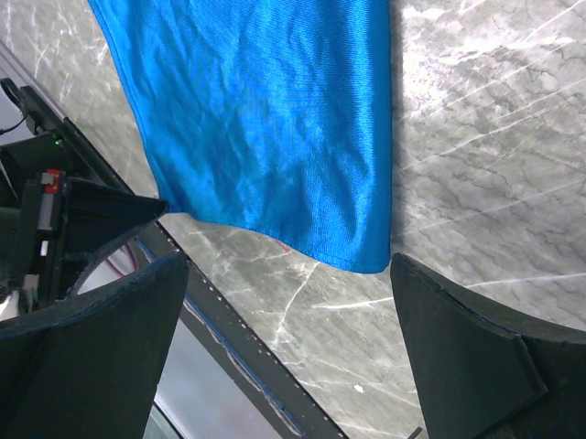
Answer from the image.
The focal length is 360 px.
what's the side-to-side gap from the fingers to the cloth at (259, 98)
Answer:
left by 2.1 centimetres
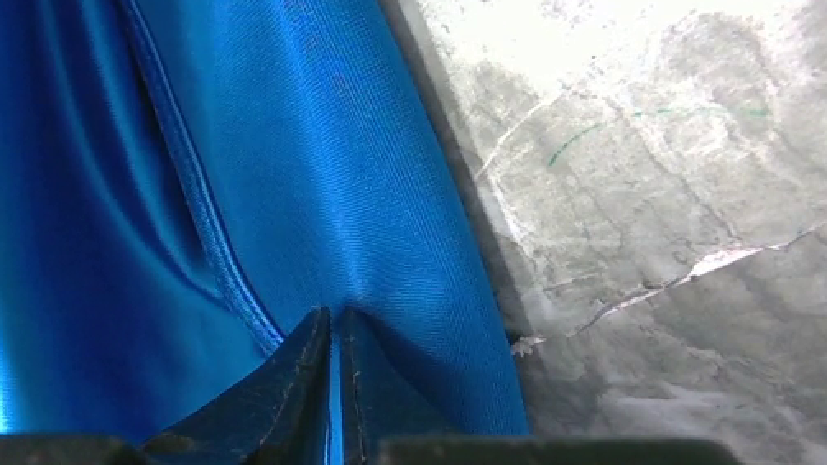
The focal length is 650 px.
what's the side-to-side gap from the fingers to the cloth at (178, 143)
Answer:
left by 3.7 centimetres
